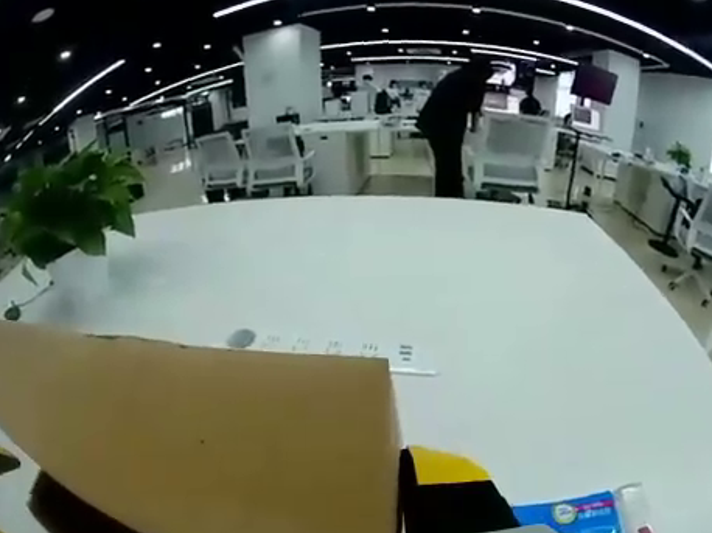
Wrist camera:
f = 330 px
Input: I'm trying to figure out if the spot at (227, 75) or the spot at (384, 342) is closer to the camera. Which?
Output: the spot at (384, 342)
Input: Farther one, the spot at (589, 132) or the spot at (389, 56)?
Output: the spot at (389, 56)
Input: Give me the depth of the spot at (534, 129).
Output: approximately 183 centimeters
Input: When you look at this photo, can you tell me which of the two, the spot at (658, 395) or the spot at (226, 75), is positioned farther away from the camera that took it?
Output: the spot at (226, 75)
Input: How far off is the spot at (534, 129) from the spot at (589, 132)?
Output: approximately 134 centimeters
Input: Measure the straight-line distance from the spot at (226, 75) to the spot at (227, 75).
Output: approximately 3 centimeters
